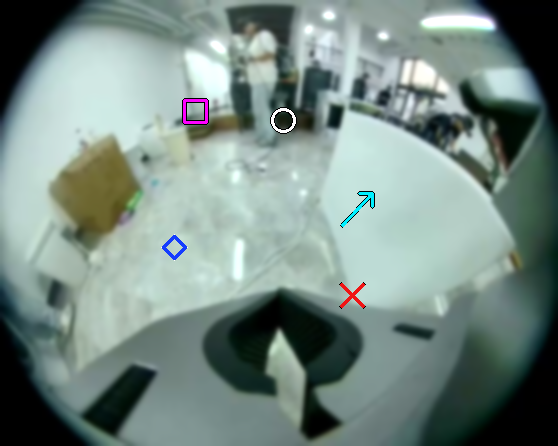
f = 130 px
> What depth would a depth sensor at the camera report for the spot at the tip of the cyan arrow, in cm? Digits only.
38.6
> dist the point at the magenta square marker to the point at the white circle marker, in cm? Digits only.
268.7
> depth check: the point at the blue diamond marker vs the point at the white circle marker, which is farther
point at the white circle marker
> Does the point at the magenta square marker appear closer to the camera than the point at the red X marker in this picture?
no
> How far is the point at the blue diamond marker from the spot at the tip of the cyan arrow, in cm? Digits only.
95.0
